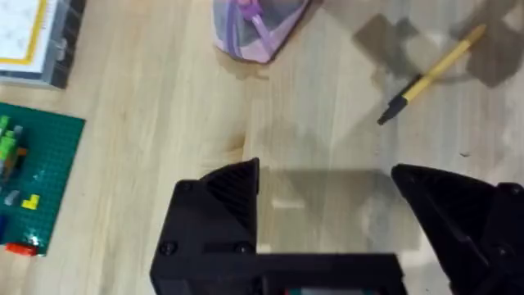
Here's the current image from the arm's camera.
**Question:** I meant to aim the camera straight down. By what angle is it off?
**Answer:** 12°.

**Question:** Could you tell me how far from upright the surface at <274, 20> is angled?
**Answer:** 20°.

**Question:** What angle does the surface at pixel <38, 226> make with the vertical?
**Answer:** 87°.

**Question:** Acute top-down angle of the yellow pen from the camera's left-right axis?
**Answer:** 40°.

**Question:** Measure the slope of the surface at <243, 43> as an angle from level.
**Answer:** 71°.

